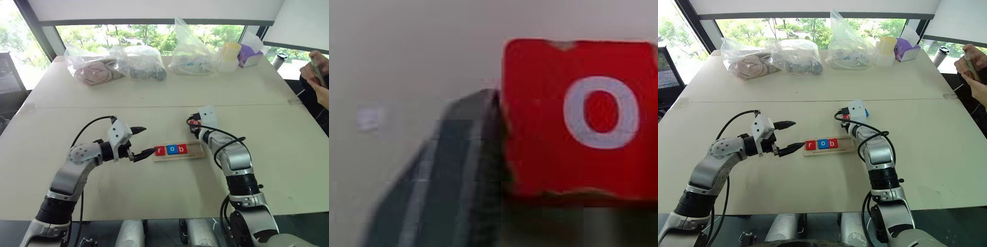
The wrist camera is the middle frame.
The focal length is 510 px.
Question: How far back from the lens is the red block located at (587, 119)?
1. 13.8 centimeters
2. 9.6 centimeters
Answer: 2

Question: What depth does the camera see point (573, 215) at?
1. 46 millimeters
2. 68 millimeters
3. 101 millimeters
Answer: 3

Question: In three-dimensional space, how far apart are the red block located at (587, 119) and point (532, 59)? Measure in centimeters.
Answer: 1.7 centimeters

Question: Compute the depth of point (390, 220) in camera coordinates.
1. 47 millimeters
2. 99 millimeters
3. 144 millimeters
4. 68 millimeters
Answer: 4

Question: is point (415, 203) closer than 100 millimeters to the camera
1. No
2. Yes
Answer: 2

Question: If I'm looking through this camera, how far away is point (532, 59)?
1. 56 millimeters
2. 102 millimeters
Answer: 2

